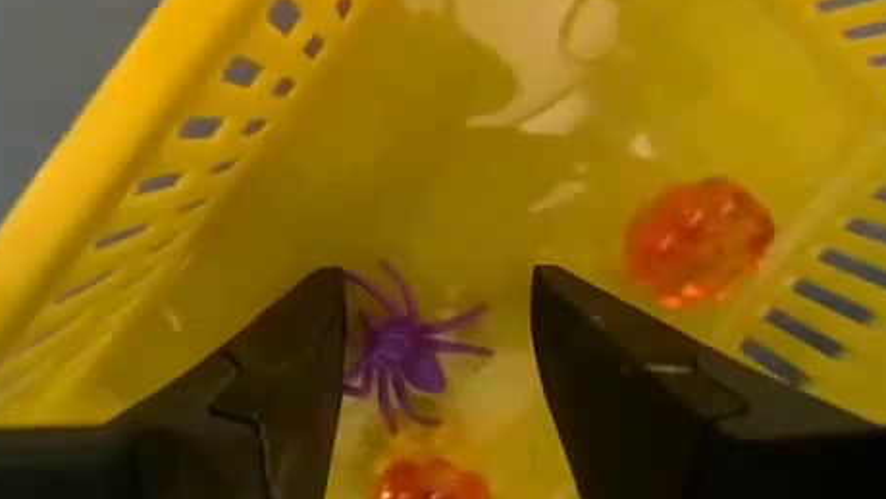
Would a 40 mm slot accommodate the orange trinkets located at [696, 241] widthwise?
yes

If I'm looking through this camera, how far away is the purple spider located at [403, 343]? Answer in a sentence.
The distance from the camera to the purple spider located at [403, 343] comes out to 110 mm.

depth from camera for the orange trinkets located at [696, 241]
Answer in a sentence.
From the viewpoint of this photo, the orange trinkets located at [696, 241] are 106 mm away.

